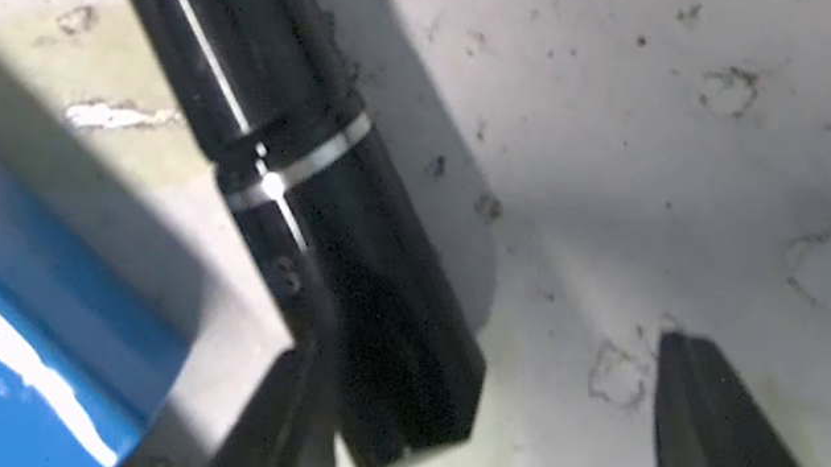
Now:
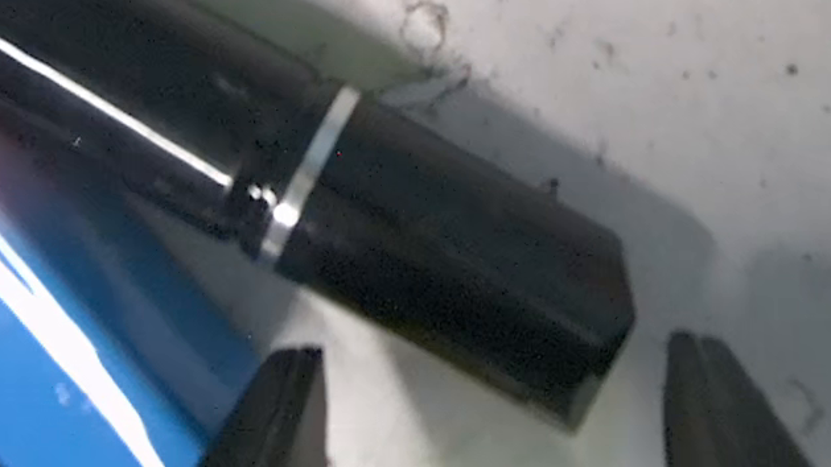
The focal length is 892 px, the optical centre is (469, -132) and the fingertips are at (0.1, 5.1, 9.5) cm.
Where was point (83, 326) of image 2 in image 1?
[20, 327]
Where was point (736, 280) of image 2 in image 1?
[608, 232]
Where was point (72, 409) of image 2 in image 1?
[12, 400]
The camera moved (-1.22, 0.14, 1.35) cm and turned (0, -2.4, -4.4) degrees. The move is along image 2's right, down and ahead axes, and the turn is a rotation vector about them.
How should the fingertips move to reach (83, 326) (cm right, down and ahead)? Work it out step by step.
Match in image 1: (20, 327)
Lens distortion: small
With the camera's turn undone = (20, 327) rotated by (0, 2.4, 4.4) degrees = (33, 284)
Parallax in x = 33 - 83 = -50 px
Pixels from centre = 33 - 469 = -436 px
Depth = (focal length · move right - pixels from centre · move ahead) / parallax = (892 · (-1.22) - (-436) · 1.35) / (-50) = (-1088.24 - (-588.6)) / (-50) = -499.64 / (-50) = 10.0 cm
Right of the camera ≈ -4.3 cm
Down from the camera ≈ 4.8 cm
Offset = (right, down, depth) - fingertips = (-4.3, 4.8, 10.0) - (0.1, 5.1, 9.5) = (-4.4, -0.3, 0.5) cm
Between the fingers? maybe
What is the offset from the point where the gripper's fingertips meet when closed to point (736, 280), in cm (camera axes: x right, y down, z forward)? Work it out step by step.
Match in image 1: (608, 232)
Lens distortion: small
With the camera's turn undone = (608, 232) rotated by (0, 2.4, 4.4) degrees = (618, 246)
Parallax in x = 618 - 736 = -118 px
Pixels from centre = 618 - 469 = 149 px
Depth = (focal length · move right - pixels from centre · move ahead) / parallax = (892 · (-1.22) - 149 · 1.35) / (-118) = (-1088.24 - 201.15) / (-118) = -1289.39 / (-118) = 10.9 cm
Right of the camera ≈ 3.3 cm
Down from the camera ≈ 4.7 cm
Offset = (right, down, depth) - fingertips = (3.3, 4.7, 10.9) - (0.1, 5.1, 9.5) = (3.2, -0.4, 1.4) cm
Between the fingers? maybe
